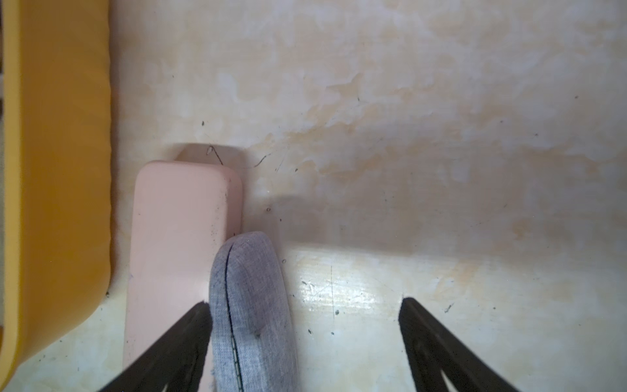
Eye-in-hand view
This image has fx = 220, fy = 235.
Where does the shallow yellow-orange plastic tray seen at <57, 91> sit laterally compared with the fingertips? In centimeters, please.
left by 15.7 cm
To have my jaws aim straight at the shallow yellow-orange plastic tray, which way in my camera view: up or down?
up
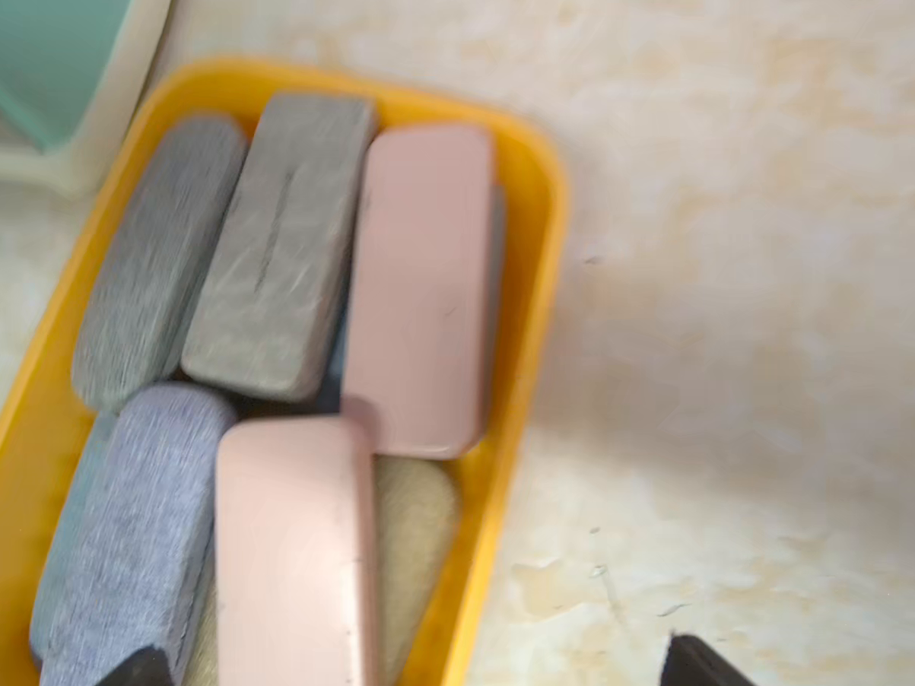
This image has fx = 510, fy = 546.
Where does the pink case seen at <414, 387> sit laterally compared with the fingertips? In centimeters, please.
left by 0.6 cm
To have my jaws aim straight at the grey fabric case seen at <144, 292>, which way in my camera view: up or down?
up
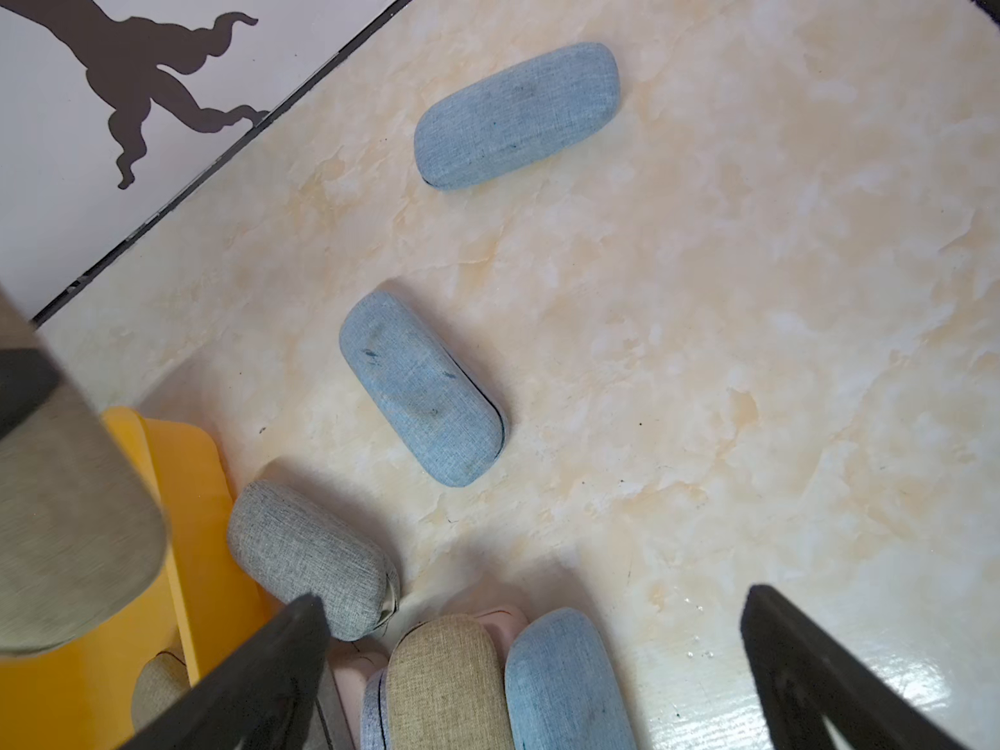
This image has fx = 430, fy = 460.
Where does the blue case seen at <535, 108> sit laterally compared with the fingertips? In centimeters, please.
left by 0.5 cm
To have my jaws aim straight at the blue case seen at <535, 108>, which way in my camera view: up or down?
up
